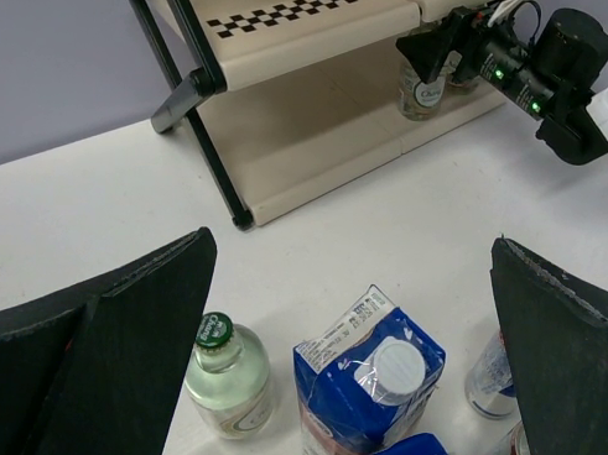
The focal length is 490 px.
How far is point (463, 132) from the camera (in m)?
0.741
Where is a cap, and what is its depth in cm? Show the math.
Location: (214, 333)
Endpoints: (209, 348), (221, 313)
Span in the image = √((221 − 209)² + (348 − 313)²) = 37 px
Real span ≈ 2.4 cm
Distance from the camera = focal length × real span / span in the image = 490 × 2.4 / 37 = 31.8 cm
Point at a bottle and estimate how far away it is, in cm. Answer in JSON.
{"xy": [228, 374], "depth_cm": 34.5}
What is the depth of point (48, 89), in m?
0.604
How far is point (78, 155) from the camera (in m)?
0.646
